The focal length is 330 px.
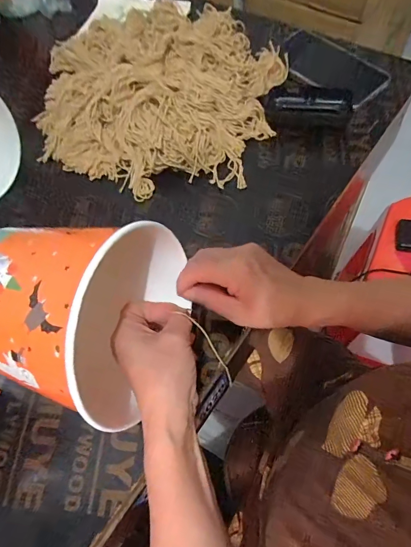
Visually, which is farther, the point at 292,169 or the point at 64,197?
the point at 64,197

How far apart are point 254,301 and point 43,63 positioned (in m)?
0.64

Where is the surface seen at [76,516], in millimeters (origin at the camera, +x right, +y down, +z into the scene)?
(-115, 221, 275)

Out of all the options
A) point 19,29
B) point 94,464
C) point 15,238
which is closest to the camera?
point 15,238

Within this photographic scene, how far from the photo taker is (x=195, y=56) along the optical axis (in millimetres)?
488

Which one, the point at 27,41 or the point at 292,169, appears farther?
the point at 27,41

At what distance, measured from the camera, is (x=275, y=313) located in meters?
0.29

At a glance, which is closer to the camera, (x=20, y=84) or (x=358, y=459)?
(x=358, y=459)

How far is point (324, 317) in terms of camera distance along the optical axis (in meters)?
0.30

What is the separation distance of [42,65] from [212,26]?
341mm

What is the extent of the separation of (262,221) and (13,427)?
352 millimetres

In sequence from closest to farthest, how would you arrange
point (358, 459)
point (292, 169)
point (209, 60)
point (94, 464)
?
point (358, 459) < point (94, 464) < point (292, 169) < point (209, 60)

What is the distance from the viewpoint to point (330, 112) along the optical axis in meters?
0.47

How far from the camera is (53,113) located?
0.52 metres

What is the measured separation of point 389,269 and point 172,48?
584mm

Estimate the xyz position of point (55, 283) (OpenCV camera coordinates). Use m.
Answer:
(-0.092, 0.009, 0.217)

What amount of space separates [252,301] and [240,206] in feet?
0.56

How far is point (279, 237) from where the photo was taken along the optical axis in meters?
0.40

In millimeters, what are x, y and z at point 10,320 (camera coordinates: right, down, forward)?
(-127, 34, 227)

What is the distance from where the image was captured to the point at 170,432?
239 millimetres

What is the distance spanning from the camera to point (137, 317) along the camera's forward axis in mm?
296

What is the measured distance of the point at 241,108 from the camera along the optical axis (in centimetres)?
47.1

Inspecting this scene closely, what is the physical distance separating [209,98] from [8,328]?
37.7 cm
